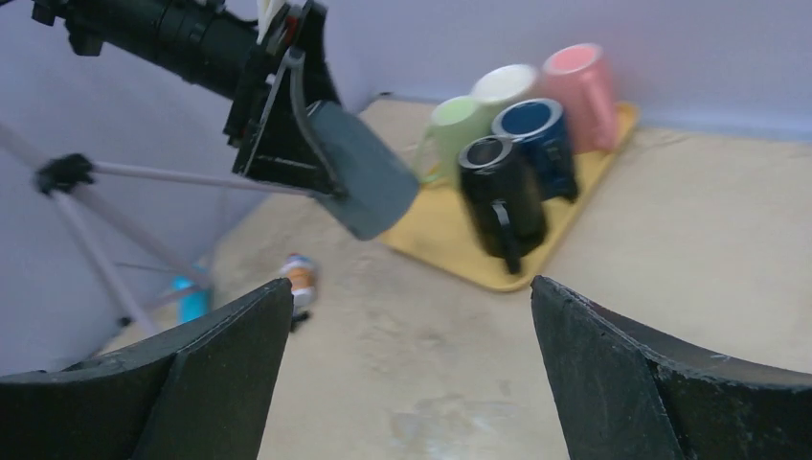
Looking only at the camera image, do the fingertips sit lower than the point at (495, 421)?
no
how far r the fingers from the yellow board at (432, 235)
about 36.4 cm
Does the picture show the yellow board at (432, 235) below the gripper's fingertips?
no
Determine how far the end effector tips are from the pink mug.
about 41.4 cm
